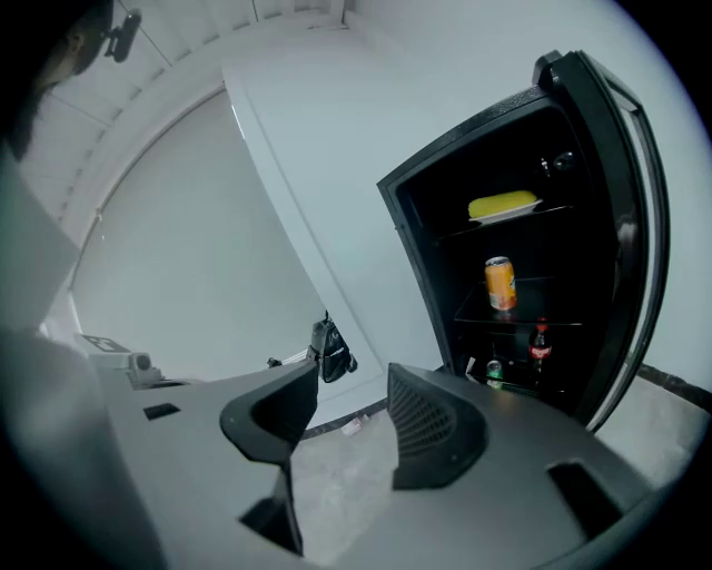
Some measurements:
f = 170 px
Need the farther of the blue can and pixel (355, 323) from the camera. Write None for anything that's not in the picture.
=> None
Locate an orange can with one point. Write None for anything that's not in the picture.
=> (498, 282)
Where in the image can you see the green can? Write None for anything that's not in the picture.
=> (494, 371)
